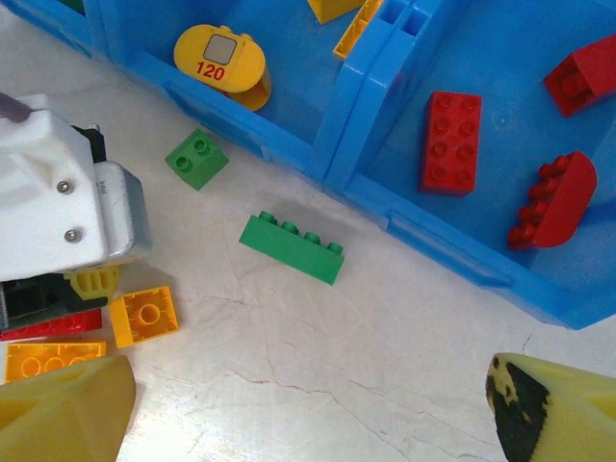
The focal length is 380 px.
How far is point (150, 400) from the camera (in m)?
0.26
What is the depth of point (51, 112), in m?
0.13
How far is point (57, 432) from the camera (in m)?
0.07
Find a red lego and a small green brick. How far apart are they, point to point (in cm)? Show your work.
Red lego: pixel (454, 113), depth ≈ 24.2 cm
Small green brick: pixel (197, 159), depth ≈ 24.6 cm
Gap in the image plane ≈ 16.9 cm
Depth gap = 24.6 - 24.2 = 0.4 cm
Distance = √(gap in the image plane² + depth gap²) = √(16.9² + 0.4²) = 16.9 cm
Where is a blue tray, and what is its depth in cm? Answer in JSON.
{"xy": [341, 124], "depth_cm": 17.0}
